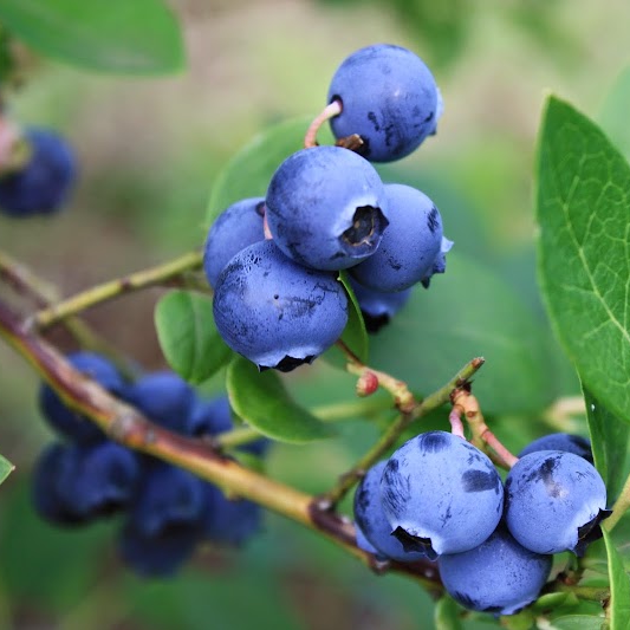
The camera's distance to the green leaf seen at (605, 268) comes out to 6.2 inches.
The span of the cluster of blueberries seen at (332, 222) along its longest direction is 1.5 inches.
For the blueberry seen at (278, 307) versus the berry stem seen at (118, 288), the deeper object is the berry stem.
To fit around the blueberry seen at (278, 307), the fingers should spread 0.6 inches.
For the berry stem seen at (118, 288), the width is 0.1 inches.
